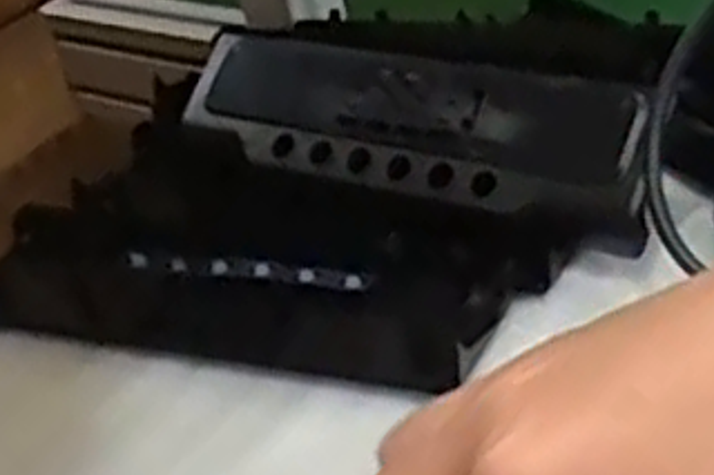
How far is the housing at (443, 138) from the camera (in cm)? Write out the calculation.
Edge pixels: (191, 95), (639, 168)
Real size ≈ 20.2 cm
Size in the image = √((639 − 191)² + (168 − 95)²) = 454 px
Focal length ≈ 1380 px
Distance from the camera = focal length × real size / size in the image = 1380 × 20.2 / 454 = 61.4 cm
